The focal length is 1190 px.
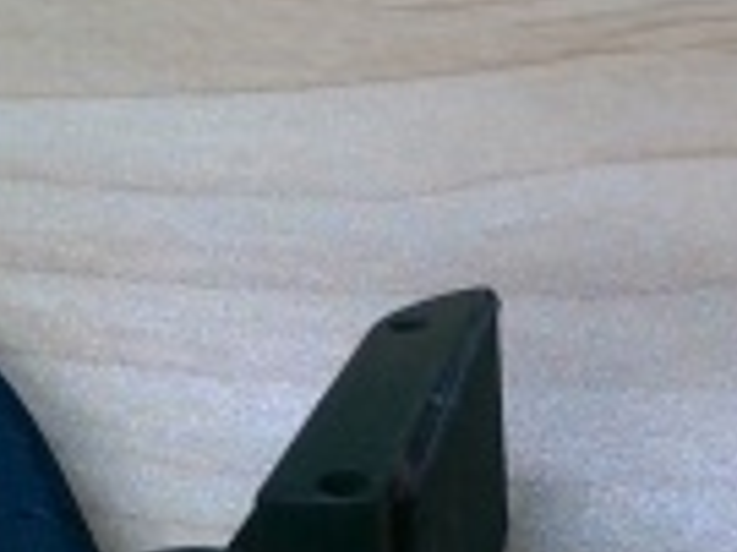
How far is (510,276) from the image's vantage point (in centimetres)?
12.3

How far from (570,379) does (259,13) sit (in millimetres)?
62

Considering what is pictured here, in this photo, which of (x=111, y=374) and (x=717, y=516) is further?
(x=111, y=374)

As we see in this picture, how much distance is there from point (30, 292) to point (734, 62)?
0.080 metres

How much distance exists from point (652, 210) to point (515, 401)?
2.6 centimetres

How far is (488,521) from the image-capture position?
9.4cm

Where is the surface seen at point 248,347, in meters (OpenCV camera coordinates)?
(-0.011, 0.007, 0.125)

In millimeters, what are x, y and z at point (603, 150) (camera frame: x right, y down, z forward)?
(26, -14, 129)

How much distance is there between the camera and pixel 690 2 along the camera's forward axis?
0.454 feet

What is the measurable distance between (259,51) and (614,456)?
0.066 meters

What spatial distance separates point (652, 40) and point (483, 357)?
6.2 cm

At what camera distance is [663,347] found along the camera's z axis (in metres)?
0.116

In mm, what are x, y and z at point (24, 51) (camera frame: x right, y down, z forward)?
(-38, -26, 154)

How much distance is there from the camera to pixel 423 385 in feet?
0.269

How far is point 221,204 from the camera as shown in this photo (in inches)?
5.34

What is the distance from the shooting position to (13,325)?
0.435 ft

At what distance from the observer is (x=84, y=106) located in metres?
0.147

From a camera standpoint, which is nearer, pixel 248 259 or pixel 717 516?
pixel 717 516

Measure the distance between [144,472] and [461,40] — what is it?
0.196 feet

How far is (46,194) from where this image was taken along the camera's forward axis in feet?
0.464
